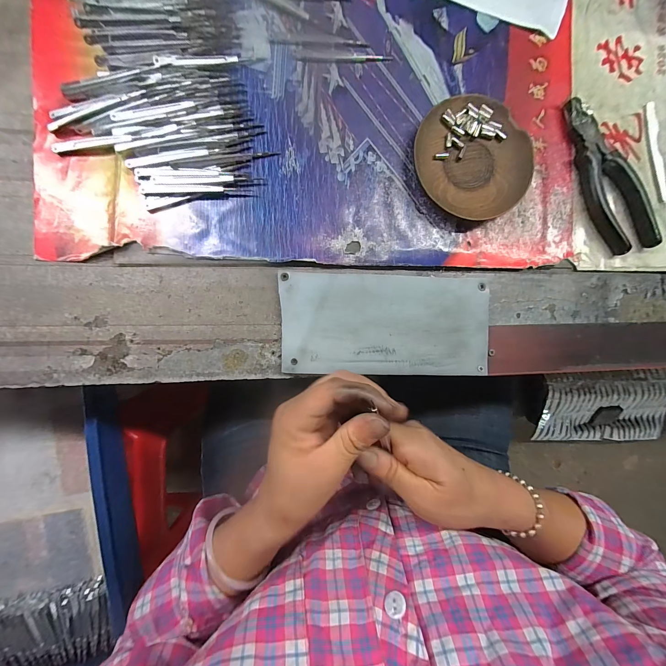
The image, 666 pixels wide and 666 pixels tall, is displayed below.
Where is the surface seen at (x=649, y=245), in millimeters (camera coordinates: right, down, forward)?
(327, -90, 302)

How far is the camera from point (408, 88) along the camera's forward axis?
0.283m

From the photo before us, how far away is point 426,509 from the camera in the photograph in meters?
0.207

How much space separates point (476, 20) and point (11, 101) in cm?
43.0

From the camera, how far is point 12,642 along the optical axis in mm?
375

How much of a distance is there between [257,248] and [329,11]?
9.17 inches

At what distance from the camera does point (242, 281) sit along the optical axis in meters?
0.270

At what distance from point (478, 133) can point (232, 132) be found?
0.763ft

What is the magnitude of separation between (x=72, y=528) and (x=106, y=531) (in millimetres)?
109

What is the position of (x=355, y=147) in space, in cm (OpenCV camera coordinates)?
(2.2, -17.7, 27.9)

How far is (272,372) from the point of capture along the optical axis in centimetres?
27.2

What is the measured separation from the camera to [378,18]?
279 mm

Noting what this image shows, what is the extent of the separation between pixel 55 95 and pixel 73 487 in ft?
1.502

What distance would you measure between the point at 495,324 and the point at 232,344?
0.259 meters

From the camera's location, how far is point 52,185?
0.252 m

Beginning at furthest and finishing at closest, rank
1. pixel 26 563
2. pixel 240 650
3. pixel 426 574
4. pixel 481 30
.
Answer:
pixel 26 563 → pixel 481 30 → pixel 426 574 → pixel 240 650

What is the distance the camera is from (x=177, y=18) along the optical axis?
23.5 centimetres

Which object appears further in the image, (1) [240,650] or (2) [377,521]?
(2) [377,521]

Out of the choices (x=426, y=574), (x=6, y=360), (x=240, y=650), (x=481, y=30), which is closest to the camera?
(x=240, y=650)

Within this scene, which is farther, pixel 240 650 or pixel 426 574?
pixel 426 574

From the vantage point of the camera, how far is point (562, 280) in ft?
0.987

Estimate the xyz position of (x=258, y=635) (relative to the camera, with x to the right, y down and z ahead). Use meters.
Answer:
(-0.047, 0.191, 0.184)
